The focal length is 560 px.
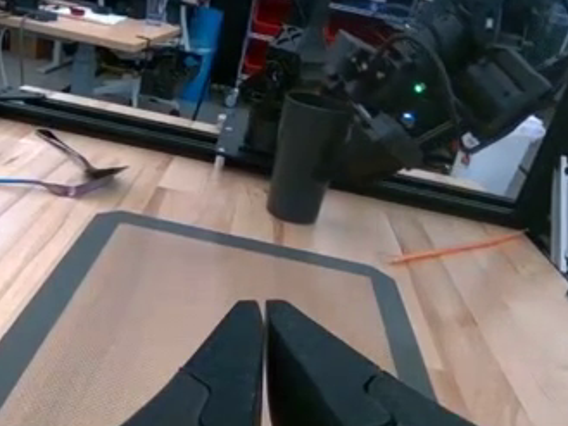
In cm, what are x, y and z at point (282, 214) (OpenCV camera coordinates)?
(-0.4, 0.2, 63.2)

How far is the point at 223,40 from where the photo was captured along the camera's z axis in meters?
3.650

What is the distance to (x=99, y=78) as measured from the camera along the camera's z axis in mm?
2857

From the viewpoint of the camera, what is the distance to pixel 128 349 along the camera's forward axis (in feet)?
1.198

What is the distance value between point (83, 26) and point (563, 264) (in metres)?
1.839

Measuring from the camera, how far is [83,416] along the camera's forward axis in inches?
11.91

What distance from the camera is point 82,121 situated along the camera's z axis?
2.433 ft

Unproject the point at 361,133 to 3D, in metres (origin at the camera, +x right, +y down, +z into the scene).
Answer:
(0.074, -0.078, 0.568)

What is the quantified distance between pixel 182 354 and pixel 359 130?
296 mm

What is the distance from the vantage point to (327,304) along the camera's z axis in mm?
487

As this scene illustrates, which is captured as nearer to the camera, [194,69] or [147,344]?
[147,344]

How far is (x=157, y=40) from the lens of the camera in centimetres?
211.4

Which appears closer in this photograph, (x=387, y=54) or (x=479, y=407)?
(x=479, y=407)

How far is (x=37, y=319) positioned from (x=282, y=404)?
0.331m

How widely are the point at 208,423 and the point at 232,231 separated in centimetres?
51.2

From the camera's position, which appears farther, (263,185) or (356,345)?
(263,185)

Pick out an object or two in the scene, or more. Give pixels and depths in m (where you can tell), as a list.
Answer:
- dark spoon (78,157): 0.644 m
- upright dark cup (301,159): 0.599 m
- orange cable (456,245)

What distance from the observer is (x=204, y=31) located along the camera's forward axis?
3398mm
